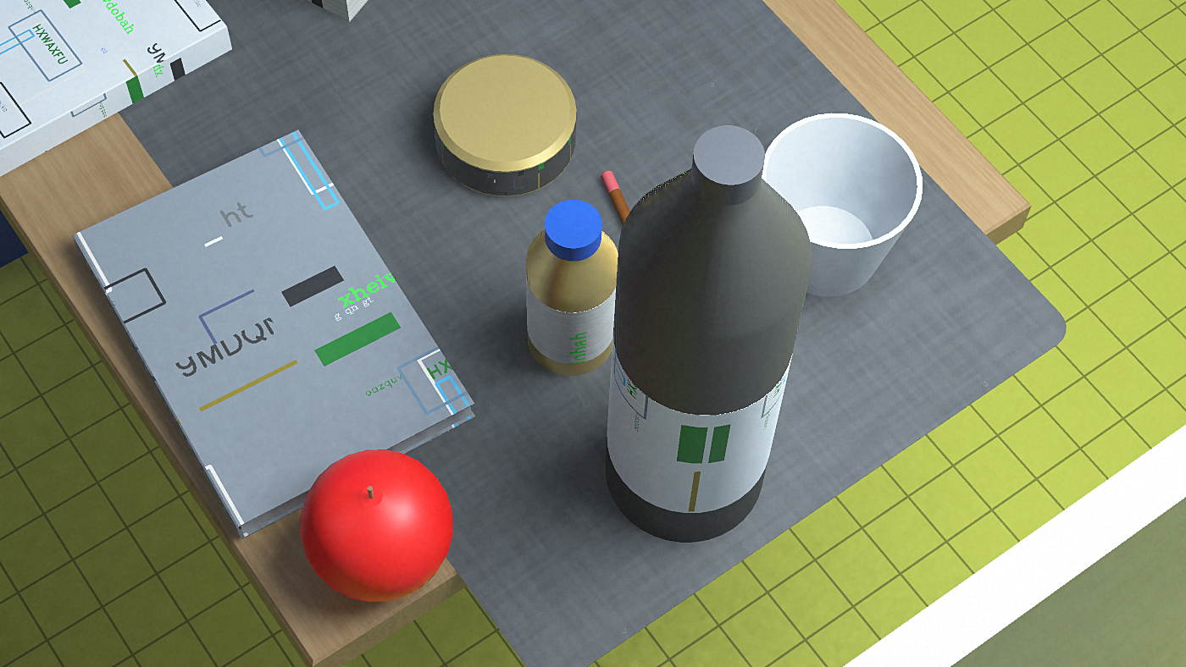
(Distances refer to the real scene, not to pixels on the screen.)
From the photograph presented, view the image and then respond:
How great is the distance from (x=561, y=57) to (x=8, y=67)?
336 mm

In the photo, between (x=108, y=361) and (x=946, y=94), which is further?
(x=946, y=94)

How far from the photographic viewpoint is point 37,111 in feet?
3.874

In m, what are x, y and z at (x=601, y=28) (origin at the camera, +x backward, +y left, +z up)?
(-1.250, -0.005, 0.192)

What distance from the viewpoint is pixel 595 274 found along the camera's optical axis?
3.443 ft

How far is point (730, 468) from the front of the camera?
1.006 metres

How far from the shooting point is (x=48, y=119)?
3.864 feet

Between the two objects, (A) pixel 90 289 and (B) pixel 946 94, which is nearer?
(A) pixel 90 289

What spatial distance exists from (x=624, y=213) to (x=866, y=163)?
14.4 cm

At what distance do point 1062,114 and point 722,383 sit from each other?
127.7 cm

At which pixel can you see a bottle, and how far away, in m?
(571, 290), 1.051 m

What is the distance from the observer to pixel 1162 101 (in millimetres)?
2102

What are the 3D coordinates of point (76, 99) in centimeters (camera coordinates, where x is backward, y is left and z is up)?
(-118.5, 30.8, 14.0)

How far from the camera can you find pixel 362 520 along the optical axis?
1006mm

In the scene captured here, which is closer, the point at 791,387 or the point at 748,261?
the point at 748,261

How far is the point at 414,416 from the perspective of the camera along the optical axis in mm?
1096

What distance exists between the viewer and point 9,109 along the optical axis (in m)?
1.181

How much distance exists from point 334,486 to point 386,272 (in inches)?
6.58
